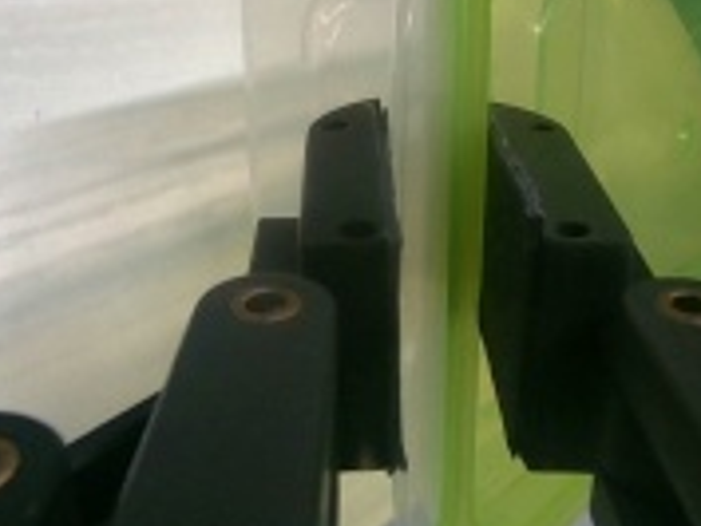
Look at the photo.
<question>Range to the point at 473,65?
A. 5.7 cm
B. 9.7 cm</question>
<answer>B</answer>
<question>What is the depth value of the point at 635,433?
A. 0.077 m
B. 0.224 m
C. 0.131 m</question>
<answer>A</answer>
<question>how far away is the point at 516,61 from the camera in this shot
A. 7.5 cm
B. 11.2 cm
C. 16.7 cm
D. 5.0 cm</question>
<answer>C</answer>
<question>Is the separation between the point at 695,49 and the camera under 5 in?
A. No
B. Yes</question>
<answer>A</answer>
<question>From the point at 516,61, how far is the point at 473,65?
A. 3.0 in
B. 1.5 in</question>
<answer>A</answer>
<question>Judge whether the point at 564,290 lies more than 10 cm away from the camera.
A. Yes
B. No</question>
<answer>B</answer>
